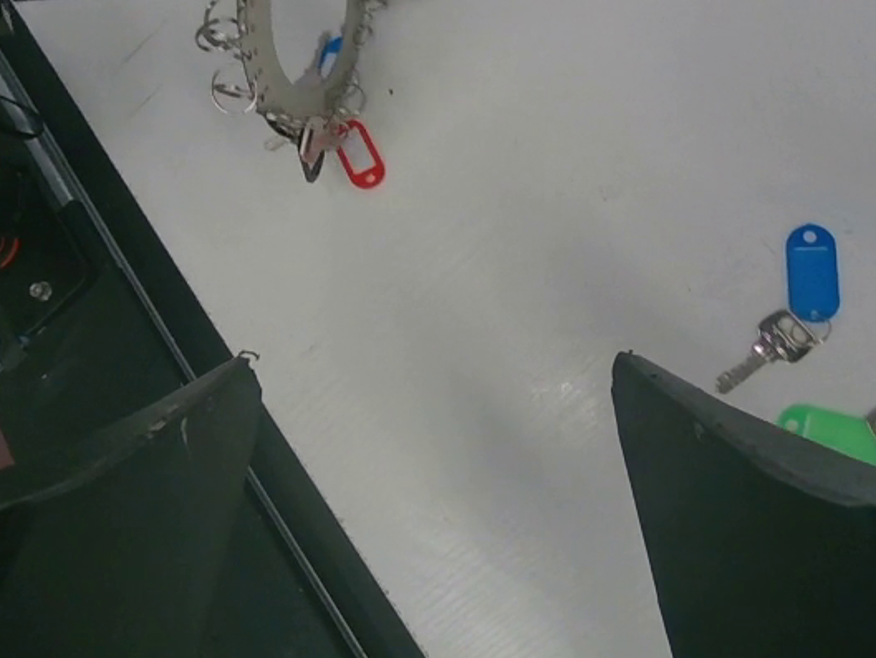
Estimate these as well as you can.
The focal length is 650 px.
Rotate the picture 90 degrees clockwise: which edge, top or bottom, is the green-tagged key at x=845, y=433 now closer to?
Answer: bottom
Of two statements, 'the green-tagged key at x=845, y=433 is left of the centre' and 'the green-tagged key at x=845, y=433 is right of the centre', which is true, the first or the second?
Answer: the second
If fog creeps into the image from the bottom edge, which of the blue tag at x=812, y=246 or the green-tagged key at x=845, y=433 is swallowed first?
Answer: the green-tagged key
